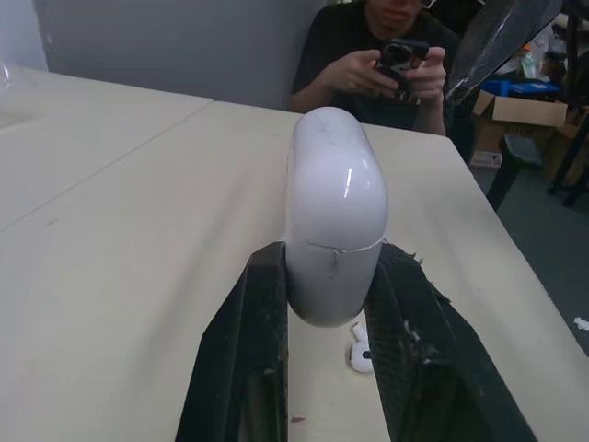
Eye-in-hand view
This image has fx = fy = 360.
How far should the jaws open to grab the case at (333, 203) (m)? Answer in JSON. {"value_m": 0.020}
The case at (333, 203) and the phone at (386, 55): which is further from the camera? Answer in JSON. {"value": "phone"}
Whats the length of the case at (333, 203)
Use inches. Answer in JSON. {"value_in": 2.2}
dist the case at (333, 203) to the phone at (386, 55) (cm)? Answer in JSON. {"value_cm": 58.9}
